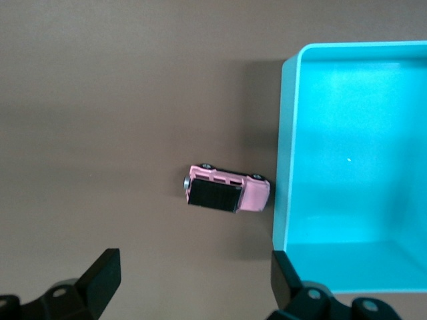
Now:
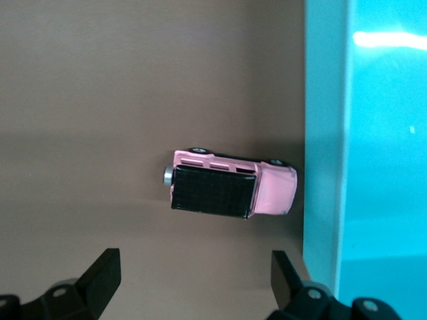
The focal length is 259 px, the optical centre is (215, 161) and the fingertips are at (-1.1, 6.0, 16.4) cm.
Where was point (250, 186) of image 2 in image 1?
[238, 193]
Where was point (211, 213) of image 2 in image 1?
[212, 208]
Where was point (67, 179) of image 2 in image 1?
[116, 180]
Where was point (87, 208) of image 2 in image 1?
[127, 199]
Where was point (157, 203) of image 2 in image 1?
[175, 199]
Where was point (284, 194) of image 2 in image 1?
[260, 198]
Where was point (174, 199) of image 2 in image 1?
[190, 198]
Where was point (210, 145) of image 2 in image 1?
[214, 162]
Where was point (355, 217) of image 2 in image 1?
[307, 215]
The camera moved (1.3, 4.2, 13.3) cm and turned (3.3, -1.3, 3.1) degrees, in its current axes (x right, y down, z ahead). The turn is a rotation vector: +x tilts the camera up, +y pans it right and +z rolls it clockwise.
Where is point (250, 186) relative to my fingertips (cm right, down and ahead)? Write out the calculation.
Same point in image 1: (238, 193)
Lens distortion: small
With the camera's turn undone = (238, 193) rotated by (-3.3, 1.3, -3.1) degrees = (246, 207)
Disparity in y = 207 - 186 = 21 px
Pixels from centre = 207 - 161 = 46 px
Depth = (focal length * move down - pixels from centre * move ahead) / disparity = (259 * 4.2 - 46 * 13.3) / 21 = (1087.8 - 611.8) / 21 = 476 / 21 = 22.7 cm
Right of the camera = (x - centre x) * depth / focal length = (250 - 215) * 22.7 / 259 = 3.1 cm
Down from the camera = (y - centre y) * depth / focal length = (186 - 161) * 22.7 / 259 = 2.2 cm
From the fingertips = (right, down, depth) - fingertips = (3.1, 2.2, 22.7) - (-1.1, 6.0, 16.4) = (4.2, -3.8, 6.3) cm
If I closed now, would that point be between the fingertips? no
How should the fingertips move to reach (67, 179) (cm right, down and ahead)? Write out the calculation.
Same point in image 1: (116, 180)
Lens distortion: small
With the camera's turn undone = (116, 180) rotated by (-3.3, 1.3, -3.1) degrees = (124, 200)
Disparity in x = 124 - 67 = 57 px
Pixels from centre = 124 - 215 = -91 px
Depth = (focal length * move right - pixels from centre * move ahead) / disparity = (259 * 1.3 - (-91) * 13.3) / 57 = (336.7 - (-1210.3)) / 57 = 1547 / 57 = 27.1 cm
Right of the camera = (x - centre x) * depth / focal length = (67 - 215) * 27.1 / 259 = -15.5 cm
Down from the camera = (y - centre y) * depth / focal length = (179 - 161) * 27.1 / 259 = 1.9 cm
From the fingertips = (right, down, depth) - fingertips = (-15.5, 1.9, 27.1) - (-1.1, 6.0, 16.4) = (-14.4, -4.1, 10.7) cm
If I closed now, would that point be between the fingertips? no
